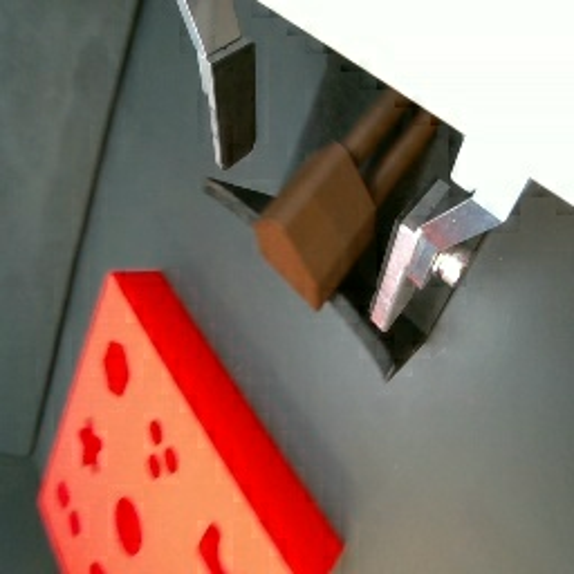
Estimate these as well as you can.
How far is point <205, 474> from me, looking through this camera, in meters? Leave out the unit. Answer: 0.231
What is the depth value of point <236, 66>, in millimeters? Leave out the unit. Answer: 126
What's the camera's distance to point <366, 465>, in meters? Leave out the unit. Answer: 0.223
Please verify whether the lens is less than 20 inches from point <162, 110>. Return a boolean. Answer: true
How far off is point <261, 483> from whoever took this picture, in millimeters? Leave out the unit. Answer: 228
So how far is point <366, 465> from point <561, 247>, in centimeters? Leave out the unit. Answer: 13.9
